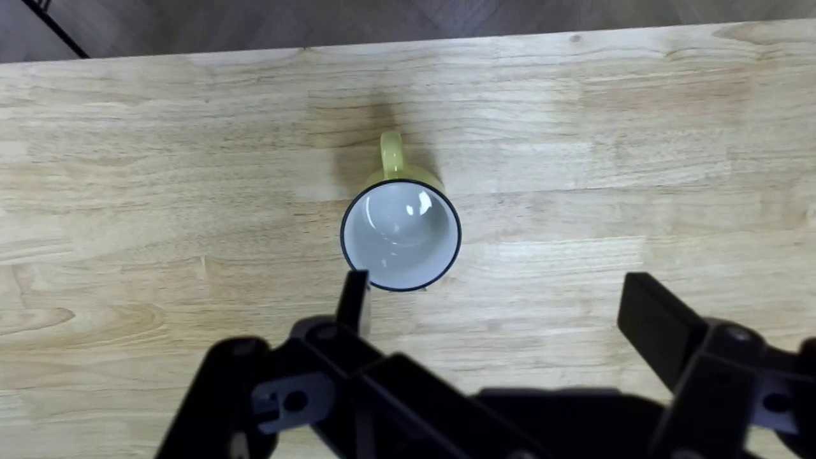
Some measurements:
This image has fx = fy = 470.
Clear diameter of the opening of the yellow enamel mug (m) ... 0.09 m
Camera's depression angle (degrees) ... 70°
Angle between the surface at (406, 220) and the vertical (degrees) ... 78°
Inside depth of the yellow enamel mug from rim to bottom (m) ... 0.08 m
